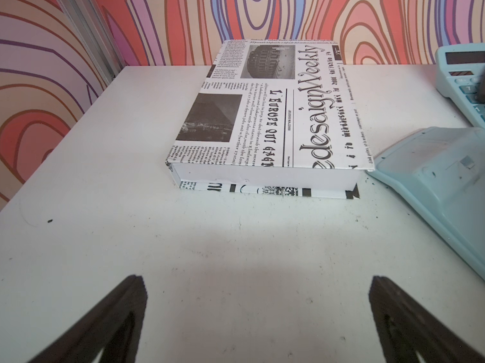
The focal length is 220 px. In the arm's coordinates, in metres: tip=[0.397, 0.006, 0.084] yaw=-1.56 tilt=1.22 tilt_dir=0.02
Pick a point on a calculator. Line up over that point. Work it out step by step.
Calculator: at (463, 60)
Going straight down, the gripper lands at: (270, 322)
Offset right in the picture ~ 0.286 m
Offset up in the picture ~ 0.298 m
Picture right, in the arm's axes = (cos(yaw), sin(yaw)) = (cos(-1.56), sin(-1.56)) = (0.011, -1.000)
Picture up, in the arm's axes = (-sin(yaw), cos(yaw)) = (1.000, 0.011)
Move = offset right * picture right + offset up * picture up = 0.286 * (0.011, -1.000) + 0.298 * (1.000, 0.011) = (0.301, -0.283) m
Target = tip + move = (0.397, 0.006) + (0.301, -0.283) = (0.698, -0.277) m
Distance to move = sqrt(0.301**2 + (-0.283)**2) = 0.413 m
Lined up to begin with (within 0.02 m)? 0.413 >= 0.02, so no
